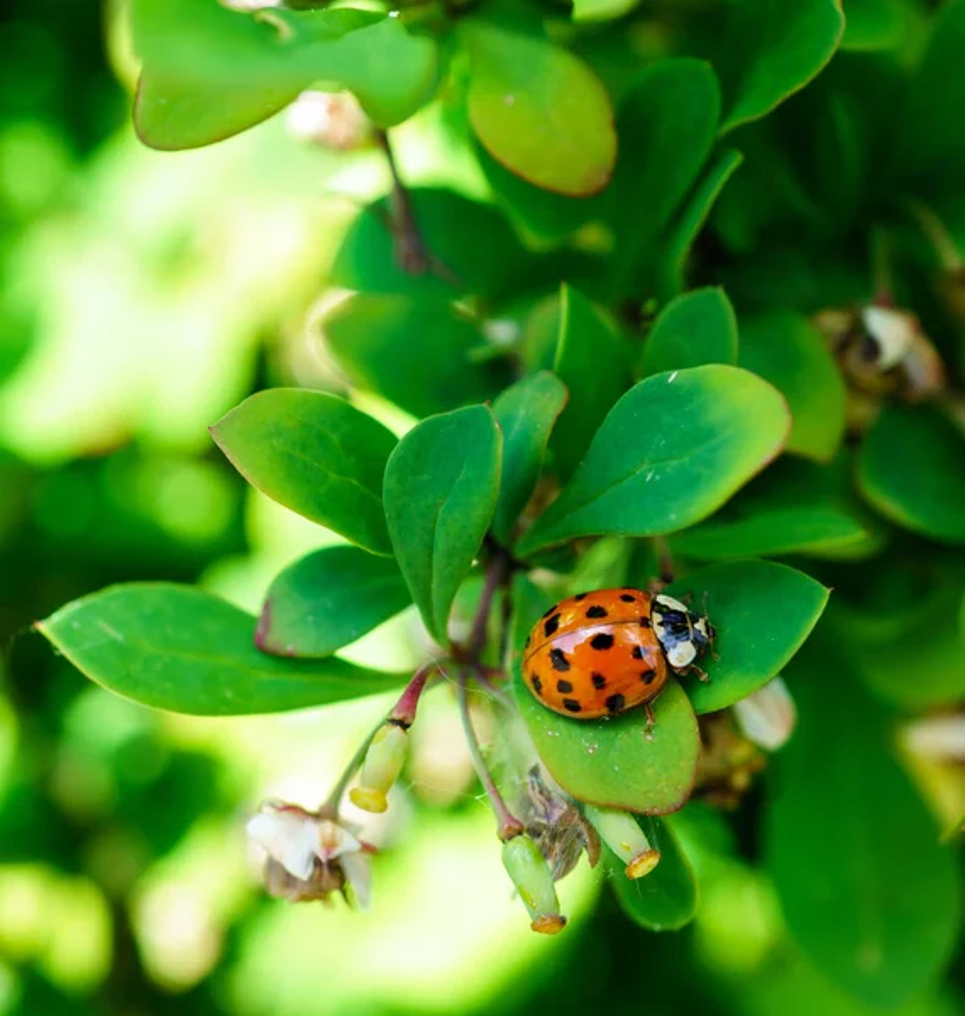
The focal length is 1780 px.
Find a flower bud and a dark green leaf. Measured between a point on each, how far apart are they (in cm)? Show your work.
Flower bud: pixel (534, 884), depth ≈ 6.4 cm
Dark green leaf: pixel (193, 654), depth ≈ 7.1 cm
Gap across the image ≈ 1.6 cm
Depth gap = 7.1 − 6.4 = 0.7 cm
Distance = √(gap across the image² + depth gap²) = √(1.6² + 0.7²) = 1.7 cm
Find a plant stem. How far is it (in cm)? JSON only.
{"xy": [483, 769], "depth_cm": 6.7}
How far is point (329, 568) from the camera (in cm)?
7.3
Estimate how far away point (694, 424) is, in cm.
6.3
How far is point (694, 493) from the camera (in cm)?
6.2
